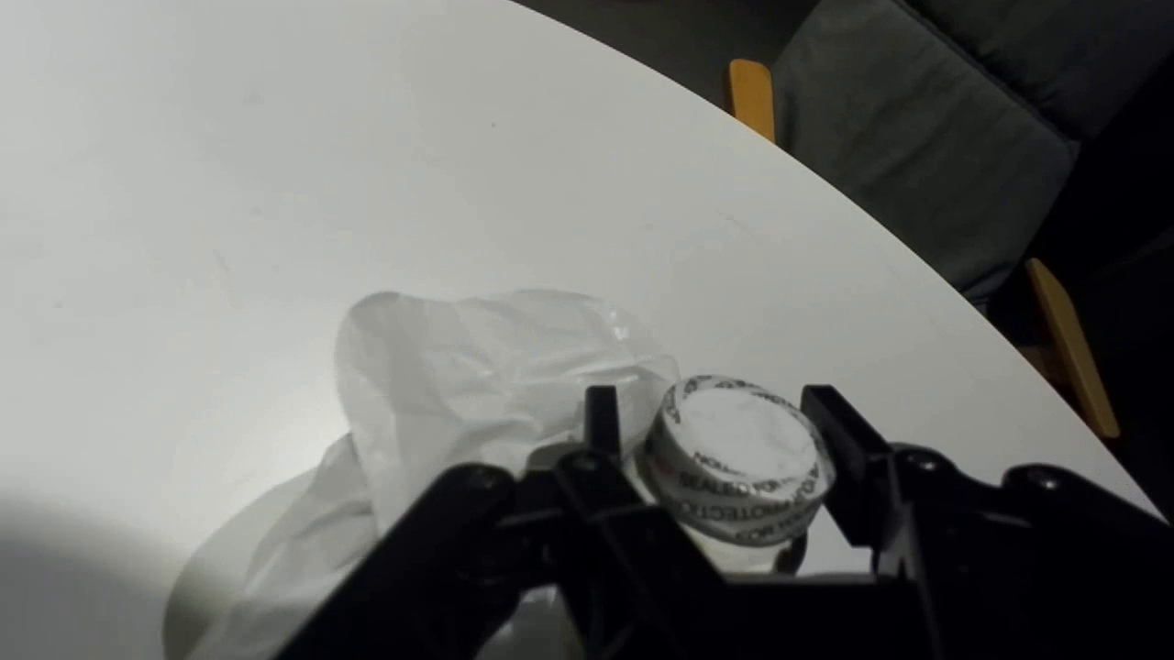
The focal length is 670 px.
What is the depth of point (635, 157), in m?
0.345
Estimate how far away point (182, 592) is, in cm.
15.6
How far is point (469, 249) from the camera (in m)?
0.255
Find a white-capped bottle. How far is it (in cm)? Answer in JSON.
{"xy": [748, 440], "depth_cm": 14.4}
